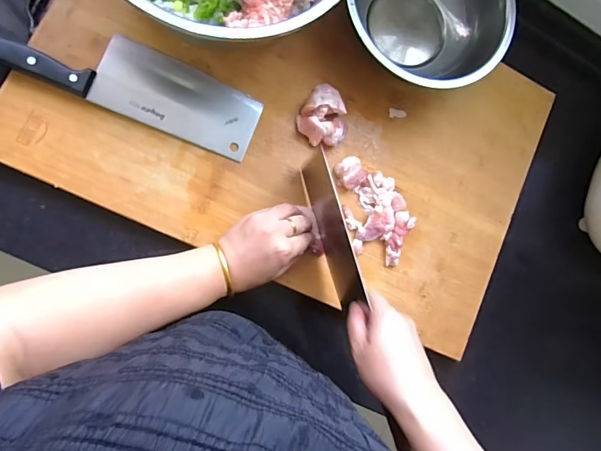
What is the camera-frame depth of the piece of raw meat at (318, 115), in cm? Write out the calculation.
Edges: (325, 83), (326, 146)
True size across the view ≈ 7.4 cm
Apparent size = √((326 - 325)² + (146 - 83)²) = 63 px
Focal length ≈ 390 px
Distance from the camera = focal length · true size / apparent size = 390 · 7.4 / 63 = 45.8 cm
